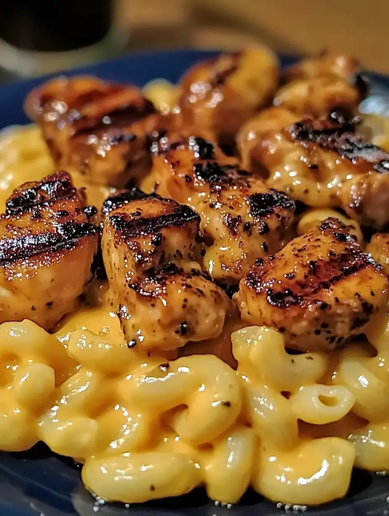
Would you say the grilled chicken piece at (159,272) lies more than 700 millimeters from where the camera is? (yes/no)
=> No.
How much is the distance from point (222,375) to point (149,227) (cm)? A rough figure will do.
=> 5
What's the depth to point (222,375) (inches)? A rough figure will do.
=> 10
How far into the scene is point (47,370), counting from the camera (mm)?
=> 270
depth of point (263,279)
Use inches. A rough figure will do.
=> 11
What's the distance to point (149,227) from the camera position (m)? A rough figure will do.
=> 0.28
